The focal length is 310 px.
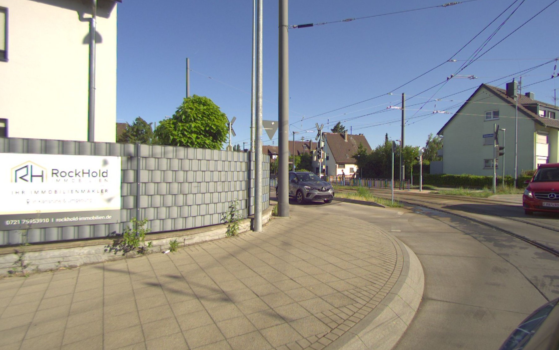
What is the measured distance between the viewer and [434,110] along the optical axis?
21.6 metres

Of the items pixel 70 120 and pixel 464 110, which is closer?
pixel 70 120

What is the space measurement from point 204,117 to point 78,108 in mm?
4023

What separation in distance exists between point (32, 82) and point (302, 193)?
11139mm

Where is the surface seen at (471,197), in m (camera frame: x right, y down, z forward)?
(11.26, 1.25, 18.44)

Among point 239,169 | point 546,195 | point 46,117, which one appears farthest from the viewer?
point 546,195

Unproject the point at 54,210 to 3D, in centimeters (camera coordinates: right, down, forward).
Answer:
(-322, 49, 442)

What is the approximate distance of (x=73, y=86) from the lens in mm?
9263

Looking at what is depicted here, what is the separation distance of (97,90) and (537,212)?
15.8 metres

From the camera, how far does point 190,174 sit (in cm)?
555

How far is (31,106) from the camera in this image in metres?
8.76

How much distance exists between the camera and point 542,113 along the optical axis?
1322 inches

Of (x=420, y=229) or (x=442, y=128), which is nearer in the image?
(x=420, y=229)

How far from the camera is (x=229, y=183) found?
20.9 feet

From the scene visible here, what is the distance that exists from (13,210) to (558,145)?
46268 mm

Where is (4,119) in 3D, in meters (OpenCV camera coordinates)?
(-7.68, -1.48, 8.58)

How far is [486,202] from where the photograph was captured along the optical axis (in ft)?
50.2

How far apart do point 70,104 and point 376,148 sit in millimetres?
42519

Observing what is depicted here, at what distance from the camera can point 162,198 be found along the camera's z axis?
526cm

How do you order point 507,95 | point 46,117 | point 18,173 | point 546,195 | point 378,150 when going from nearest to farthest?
point 18,173, point 46,117, point 546,195, point 507,95, point 378,150

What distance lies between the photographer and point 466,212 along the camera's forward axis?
11728 mm

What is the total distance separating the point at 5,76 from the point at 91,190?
6.69m

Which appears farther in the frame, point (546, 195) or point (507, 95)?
point (507, 95)
